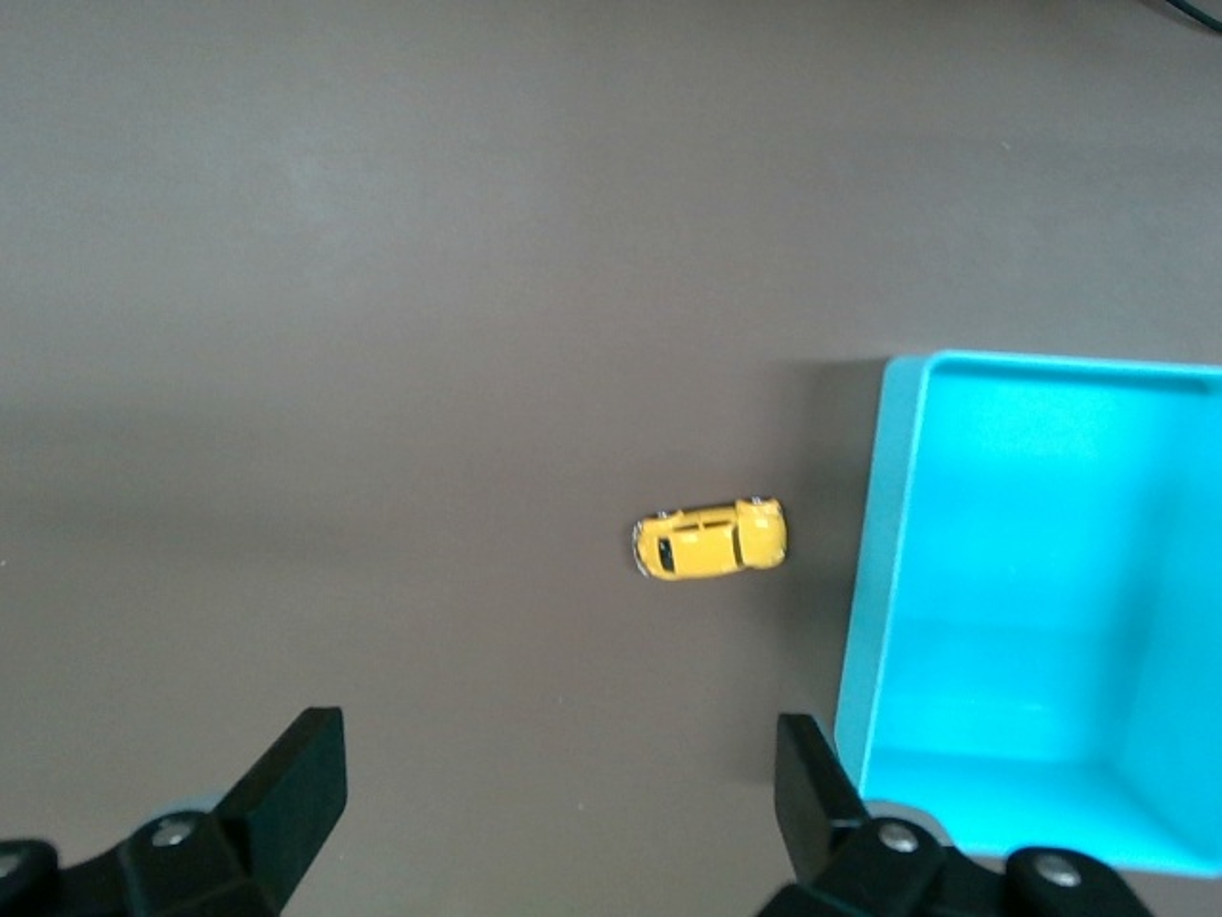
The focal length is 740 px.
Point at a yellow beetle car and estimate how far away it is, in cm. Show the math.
Pixel: (711, 543)
Edge pixels: (635, 553), (788, 528)
Apparent span = √((788 − 635)² + (553 − 528)²) = 155 px
Actual span ≈ 10.9 cm
Distance from the camera = focal length × actual span / apparent span = 740 × 10.9 / 155 = 52.0 cm
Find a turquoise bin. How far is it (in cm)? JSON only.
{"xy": [879, 574], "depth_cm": 46.6}
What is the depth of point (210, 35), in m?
0.490
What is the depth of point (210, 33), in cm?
49.0
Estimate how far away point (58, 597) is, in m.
0.580
